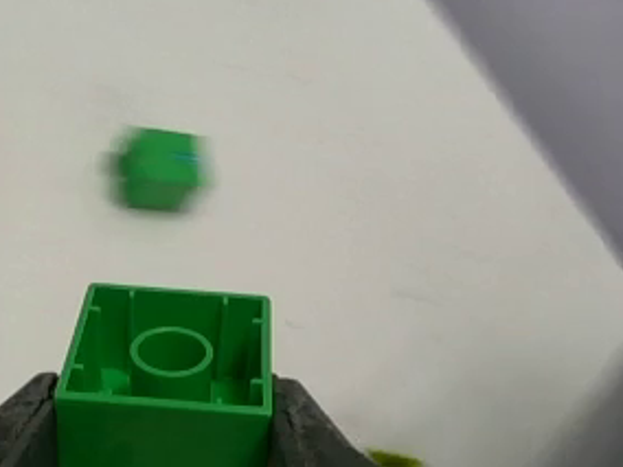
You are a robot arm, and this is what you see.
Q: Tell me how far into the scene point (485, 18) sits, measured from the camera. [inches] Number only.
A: 30.3
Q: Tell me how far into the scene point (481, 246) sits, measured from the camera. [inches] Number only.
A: 24.7
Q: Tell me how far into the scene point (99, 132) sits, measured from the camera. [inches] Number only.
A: 18.6
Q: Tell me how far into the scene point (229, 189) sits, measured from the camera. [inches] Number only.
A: 20.1
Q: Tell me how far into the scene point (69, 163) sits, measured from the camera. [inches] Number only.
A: 17.8
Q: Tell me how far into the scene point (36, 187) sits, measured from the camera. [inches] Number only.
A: 17.1
